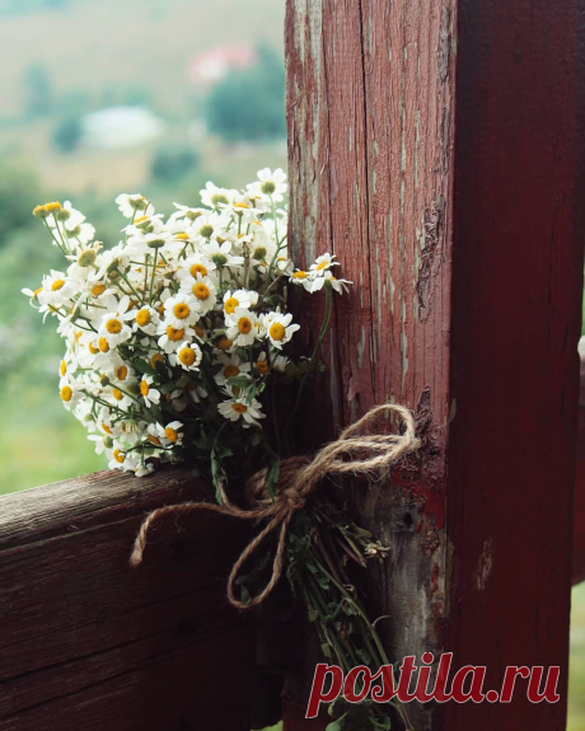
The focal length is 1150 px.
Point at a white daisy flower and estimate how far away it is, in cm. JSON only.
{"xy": [116, 324], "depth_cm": 59.4}
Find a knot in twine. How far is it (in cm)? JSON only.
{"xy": [298, 490], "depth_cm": 61.9}
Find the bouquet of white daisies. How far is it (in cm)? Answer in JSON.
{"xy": [182, 328], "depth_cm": 58.8}
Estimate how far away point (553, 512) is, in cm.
64.8
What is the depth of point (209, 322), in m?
0.61
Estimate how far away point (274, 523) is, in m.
0.62
